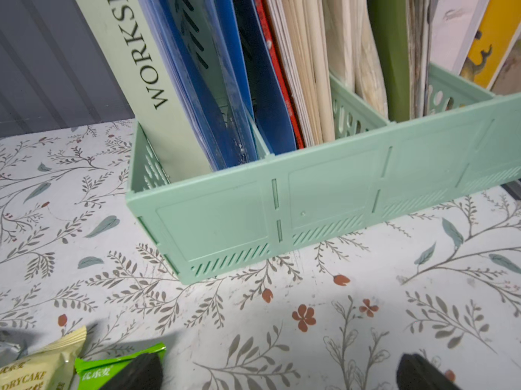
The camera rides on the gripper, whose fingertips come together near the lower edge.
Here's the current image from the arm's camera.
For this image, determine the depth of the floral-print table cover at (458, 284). 0.191 meters
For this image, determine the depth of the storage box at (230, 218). 0.171 meters
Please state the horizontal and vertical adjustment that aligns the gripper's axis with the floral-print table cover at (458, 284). Right: 0.132 meters; down: 0.037 meters
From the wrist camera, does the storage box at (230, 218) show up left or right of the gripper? Left
